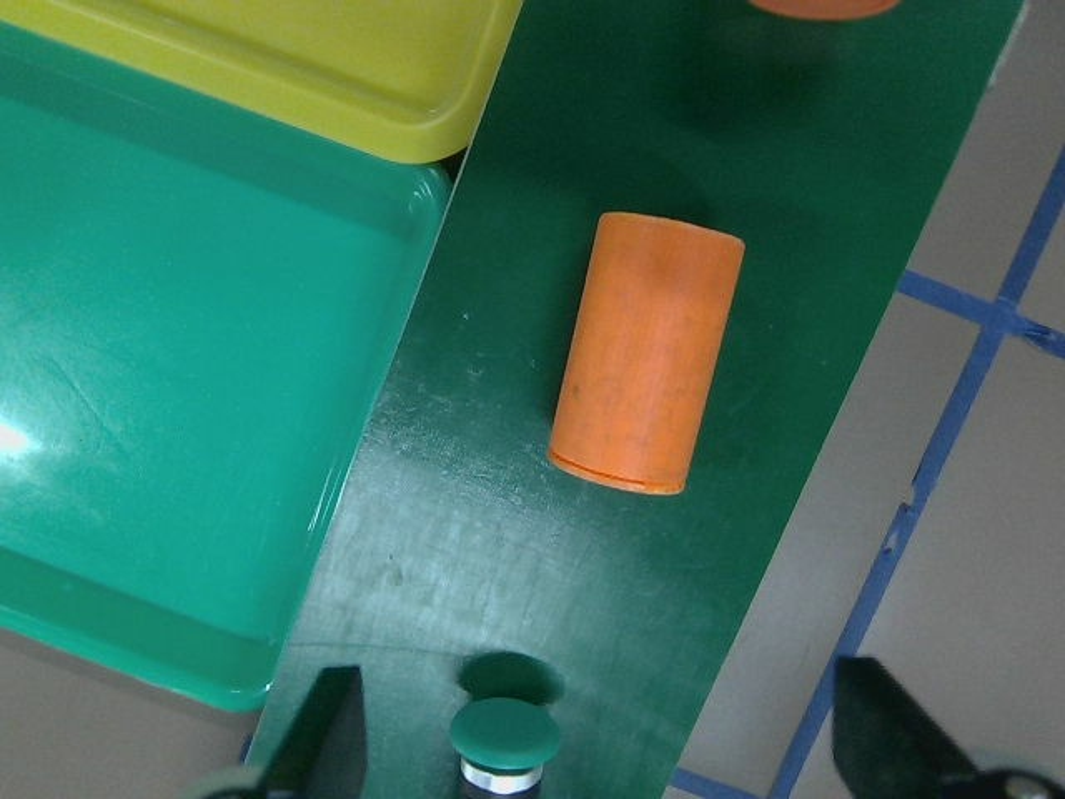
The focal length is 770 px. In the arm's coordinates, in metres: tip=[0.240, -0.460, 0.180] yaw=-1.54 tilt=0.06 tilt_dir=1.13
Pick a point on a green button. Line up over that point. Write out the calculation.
Green button: at (501, 733)
Where the gripper would land: (587, 536)
Offset right in the image ≈ -0.031 m
Offset up in the image ≈ -0.067 m
Image right, in the arm's axes = (cos(yaw), sin(yaw)) = (cos(-1.54), sin(-1.54)) = (0.031, -1.000)
Image up, in the arm's axes = (-sin(yaw), cos(yaw)) = (1.000, 0.031)
Move = offset right × image right + offset up × image up = -0.031 × (0.031, -1.000) + (-0.067) × (1.000, 0.031) = (-0.068, 0.029) m
New position = tip + move = (0.240, -0.460) + (-0.068, 0.029) = (0.172, -0.431) m
Distance to move = √((-0.068)² + 0.029²) = 0.074 m
Already lined up (within 0.02 m)? 0.074 ≥ 0.02, so no
